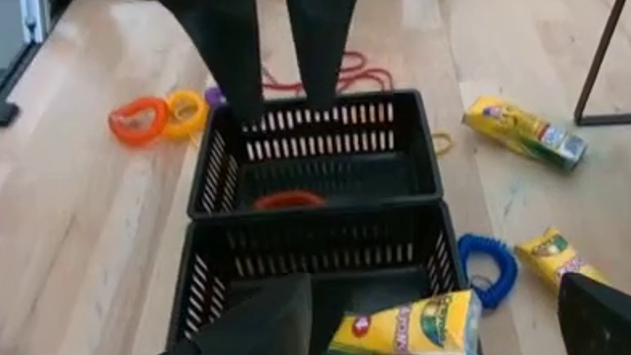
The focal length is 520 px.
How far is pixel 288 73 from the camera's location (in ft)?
1.67

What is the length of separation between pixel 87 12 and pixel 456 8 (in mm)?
414

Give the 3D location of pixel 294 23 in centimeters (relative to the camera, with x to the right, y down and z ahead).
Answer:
(-0.7, -6.1, 21.2)

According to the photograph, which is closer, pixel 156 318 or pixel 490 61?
pixel 156 318

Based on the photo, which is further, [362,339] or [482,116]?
[482,116]

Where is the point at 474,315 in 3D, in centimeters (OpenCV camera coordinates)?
(7.7, 6.7, 24.1)

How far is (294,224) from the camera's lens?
32.0 centimetres

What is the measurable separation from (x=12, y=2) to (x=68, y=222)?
0.41 metres

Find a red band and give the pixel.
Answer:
(284, 201)

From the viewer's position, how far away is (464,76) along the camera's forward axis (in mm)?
479

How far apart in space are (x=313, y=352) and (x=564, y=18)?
44.2cm

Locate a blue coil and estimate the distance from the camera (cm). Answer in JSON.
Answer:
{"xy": [485, 270], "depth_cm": 33.1}

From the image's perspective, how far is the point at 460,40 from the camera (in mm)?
519

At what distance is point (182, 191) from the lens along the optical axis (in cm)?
41.5

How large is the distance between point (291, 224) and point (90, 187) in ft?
0.64

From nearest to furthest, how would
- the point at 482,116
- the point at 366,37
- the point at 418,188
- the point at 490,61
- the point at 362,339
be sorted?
1. the point at 362,339
2. the point at 418,188
3. the point at 482,116
4. the point at 490,61
5. the point at 366,37

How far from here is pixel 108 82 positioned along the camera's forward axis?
527mm

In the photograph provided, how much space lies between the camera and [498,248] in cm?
33.5

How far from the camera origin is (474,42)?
20.24 inches
